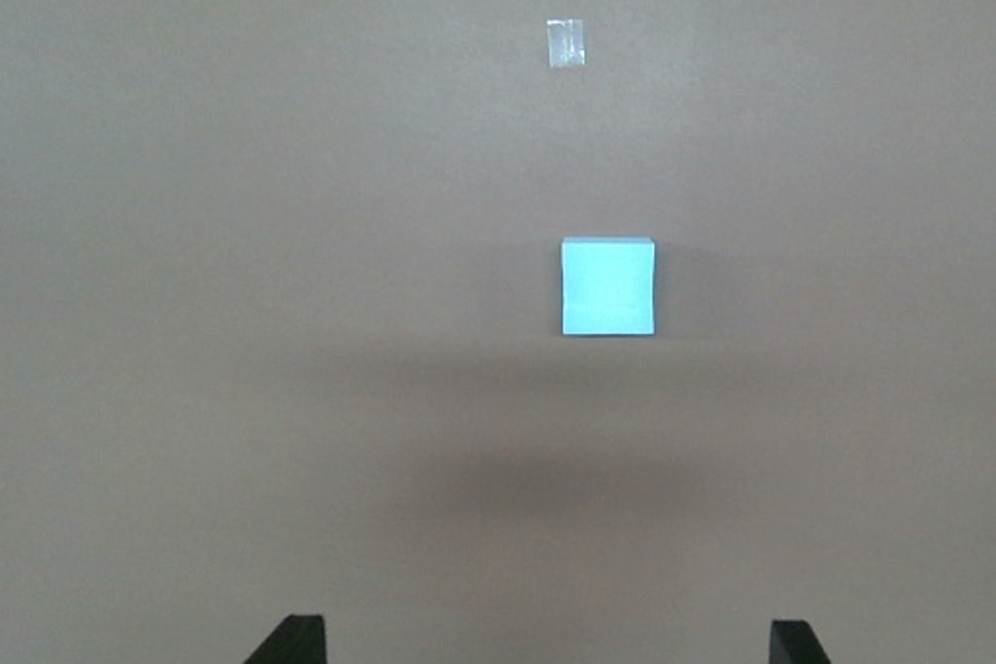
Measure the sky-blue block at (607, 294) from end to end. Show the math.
Physical size ≈ 6.5 cm
Endpoints: (607, 237), (607, 334)
Apparent size = 334 − 237 = 97 px
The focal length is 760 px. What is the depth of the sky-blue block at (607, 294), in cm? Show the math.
Depth = focal length × physical size ÷ apparent size = 760 × 6.5 ÷ 97 = 50.9 cm
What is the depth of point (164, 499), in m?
0.57
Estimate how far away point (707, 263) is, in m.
0.54
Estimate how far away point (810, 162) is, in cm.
52.3
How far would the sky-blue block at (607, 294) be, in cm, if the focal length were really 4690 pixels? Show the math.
Depth = focal length × physical size ÷ apparent size = 4690 × 6.5 ÷ 97 = 314.3 cm
